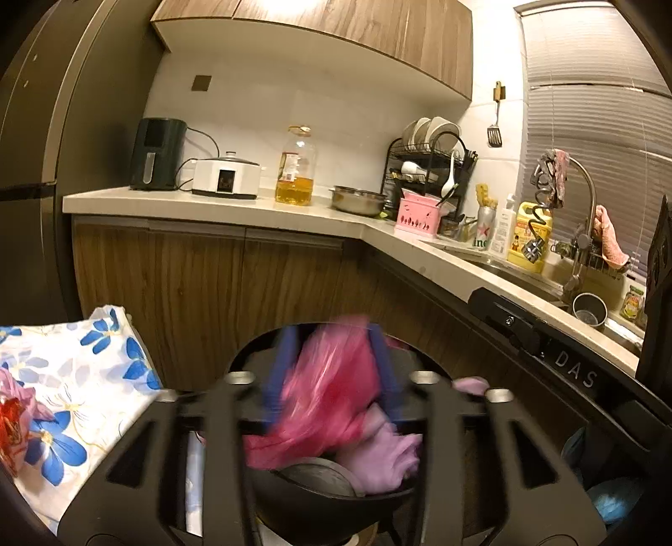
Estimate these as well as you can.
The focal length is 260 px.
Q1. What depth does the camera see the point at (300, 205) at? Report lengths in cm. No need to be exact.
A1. The estimated depth of the point at (300, 205) from the camera is 103 centimeters.

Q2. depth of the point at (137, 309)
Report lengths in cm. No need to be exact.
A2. The z-distance from the camera to the point at (137, 309) is 62 centimeters.

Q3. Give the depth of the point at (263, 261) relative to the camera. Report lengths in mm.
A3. From where the picture was taken, the point at (263, 261) is about 718 millimeters away.

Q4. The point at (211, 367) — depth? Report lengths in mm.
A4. Relative to the camera, the point at (211, 367) sits at a depth of 767 millimeters.

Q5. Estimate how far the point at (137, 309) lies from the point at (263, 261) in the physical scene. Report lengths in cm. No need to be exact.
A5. Measured in 3D, the distance from the point at (263, 261) to the point at (137, 309) is 45 centimeters.

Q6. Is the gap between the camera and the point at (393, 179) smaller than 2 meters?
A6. yes

